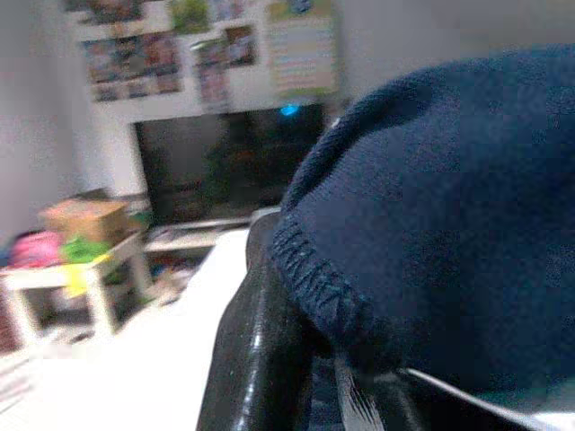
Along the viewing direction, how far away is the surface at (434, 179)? Roughly 6.0 cm from the viewpoint.
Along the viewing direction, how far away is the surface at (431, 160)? Roughly 6.1 cm from the viewpoint.
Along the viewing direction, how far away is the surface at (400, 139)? Roughly 6.4 cm from the viewpoint.
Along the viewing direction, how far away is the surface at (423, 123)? Roughly 6.5 cm from the viewpoint.
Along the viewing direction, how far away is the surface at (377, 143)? Roughly 6.5 cm from the viewpoint.
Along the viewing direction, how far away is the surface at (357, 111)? Roughly 6.4 cm from the viewpoint.
